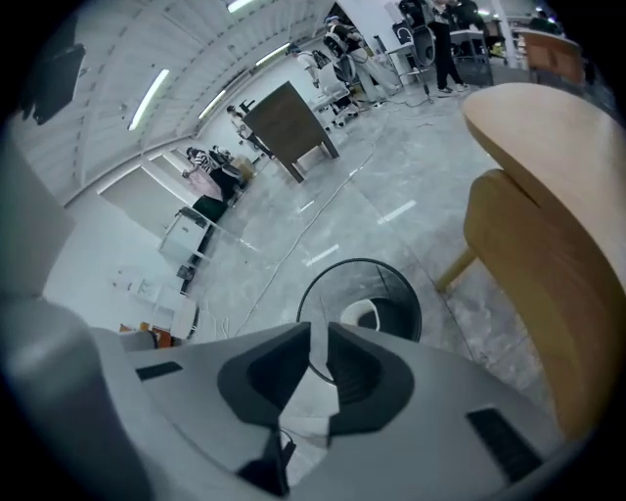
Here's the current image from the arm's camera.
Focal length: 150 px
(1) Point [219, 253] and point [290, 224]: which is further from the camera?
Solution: It's point [219, 253].
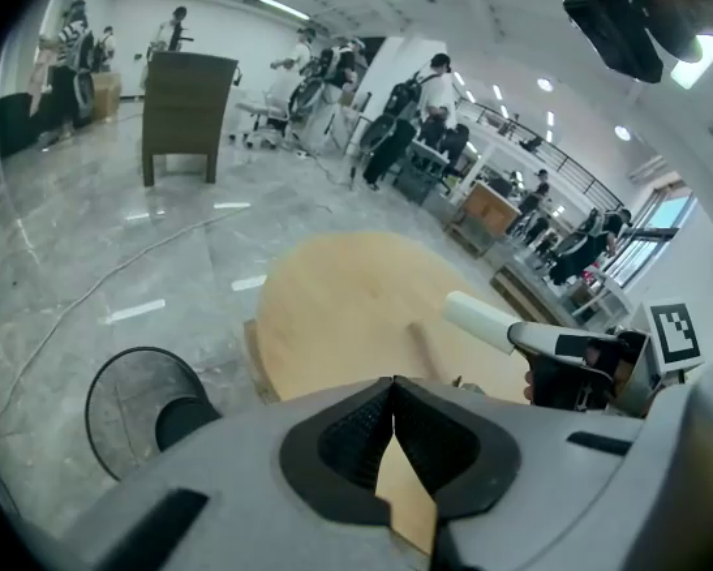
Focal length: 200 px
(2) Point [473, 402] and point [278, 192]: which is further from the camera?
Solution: It's point [278, 192].
